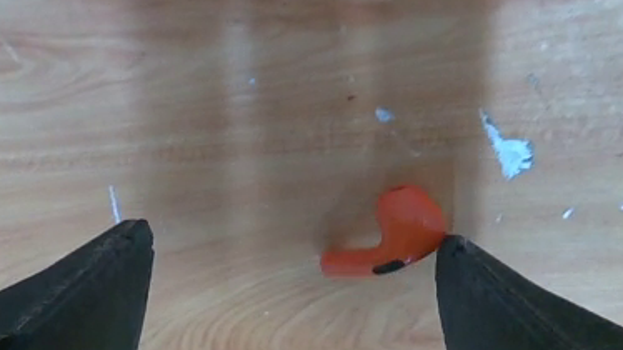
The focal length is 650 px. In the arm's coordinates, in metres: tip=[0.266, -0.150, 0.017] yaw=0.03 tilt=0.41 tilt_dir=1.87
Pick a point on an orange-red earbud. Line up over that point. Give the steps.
Orange-red earbud: at (412, 225)
Going straight down, the gripper lands at: (292, 229)
Gap right in the image ≈ 0.027 m
Gap up in the image ≈ 0.006 m
Image right, in the arm's axes = (cos(yaw), sin(yaw)) = (cos(0.03), sin(0.03)) = (1.000, 0.030)
Image up, in the arm's axes = (-sin(yaw), cos(yaw)) = (-0.030, 1.000)
Move = gap right × image right + gap up × image up = 0.027 × (1.000, 0.030) + 0.006 × (-0.030, 1.000) = (0.027, 0.007) m
Target = tip + move = (0.266, -0.150) + (0.027, 0.007) = (0.293, -0.143) m
Distance to move = √(0.027² + 0.007²) = 0.028 m
Already lined up (within 0.02 m)? 0.028 ≥ 0.02, so no
